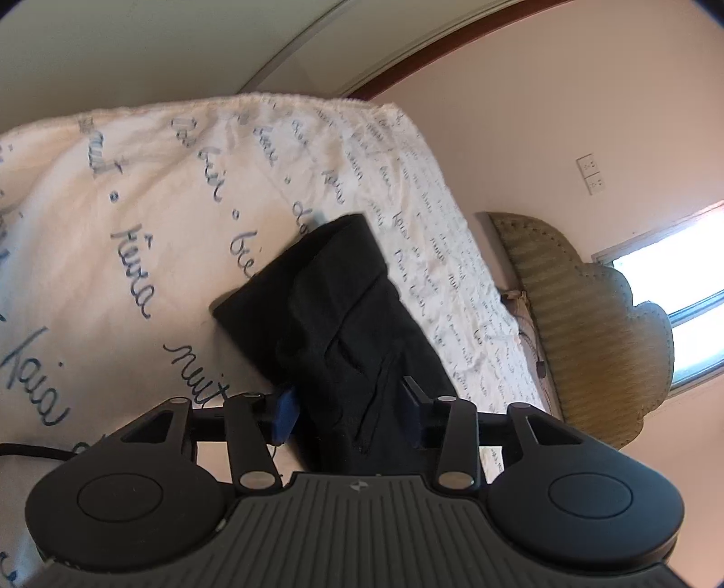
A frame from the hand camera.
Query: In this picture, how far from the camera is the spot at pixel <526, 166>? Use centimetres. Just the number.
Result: 127.1
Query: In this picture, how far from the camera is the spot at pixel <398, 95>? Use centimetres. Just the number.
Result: 133.2
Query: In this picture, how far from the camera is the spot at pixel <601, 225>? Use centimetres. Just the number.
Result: 123.8
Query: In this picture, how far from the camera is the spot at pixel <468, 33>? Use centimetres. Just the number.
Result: 104.6
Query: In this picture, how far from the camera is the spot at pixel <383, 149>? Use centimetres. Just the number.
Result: 42.7
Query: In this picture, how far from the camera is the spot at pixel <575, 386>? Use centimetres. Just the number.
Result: 160.7
